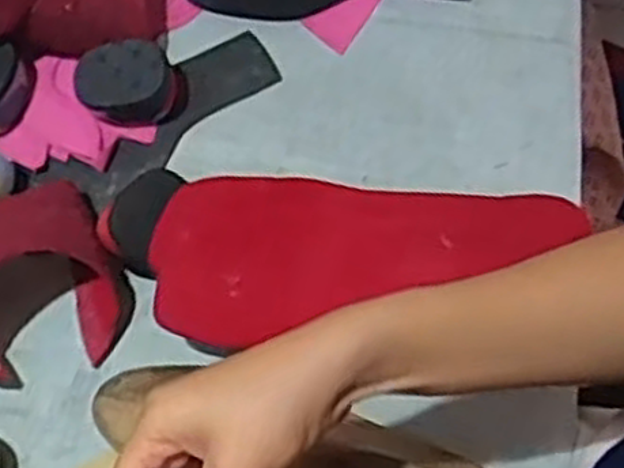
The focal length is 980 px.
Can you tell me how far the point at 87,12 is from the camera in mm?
659

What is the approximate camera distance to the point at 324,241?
56.8 centimetres

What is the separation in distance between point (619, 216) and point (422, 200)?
87.2cm

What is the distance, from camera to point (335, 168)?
2.167 ft

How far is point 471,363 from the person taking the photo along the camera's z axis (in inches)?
16.58

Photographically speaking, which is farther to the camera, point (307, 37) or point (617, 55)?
point (617, 55)

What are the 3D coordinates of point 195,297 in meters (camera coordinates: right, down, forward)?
(-0.067, 0.036, 0.575)

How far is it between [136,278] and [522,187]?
261mm

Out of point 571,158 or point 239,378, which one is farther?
point 571,158

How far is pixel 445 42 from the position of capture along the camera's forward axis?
70.1 cm

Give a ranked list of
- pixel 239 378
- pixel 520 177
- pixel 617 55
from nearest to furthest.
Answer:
pixel 239 378, pixel 520 177, pixel 617 55

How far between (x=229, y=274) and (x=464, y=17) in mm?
278

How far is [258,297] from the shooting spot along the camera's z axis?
573 millimetres

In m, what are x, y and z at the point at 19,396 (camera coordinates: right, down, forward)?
(-0.176, 0.098, 0.614)

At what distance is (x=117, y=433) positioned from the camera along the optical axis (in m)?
0.573

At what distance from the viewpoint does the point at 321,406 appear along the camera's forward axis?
1.312 feet

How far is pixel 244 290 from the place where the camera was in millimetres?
573

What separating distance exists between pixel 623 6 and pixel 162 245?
124.8cm

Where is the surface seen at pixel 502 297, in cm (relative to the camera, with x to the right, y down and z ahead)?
(8.2, 2.7, 41.9)

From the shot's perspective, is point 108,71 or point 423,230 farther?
point 108,71

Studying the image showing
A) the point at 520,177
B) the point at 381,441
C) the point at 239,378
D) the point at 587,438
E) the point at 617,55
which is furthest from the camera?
the point at 617,55

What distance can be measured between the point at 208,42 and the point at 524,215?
0.850 ft

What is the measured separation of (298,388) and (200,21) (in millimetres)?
384
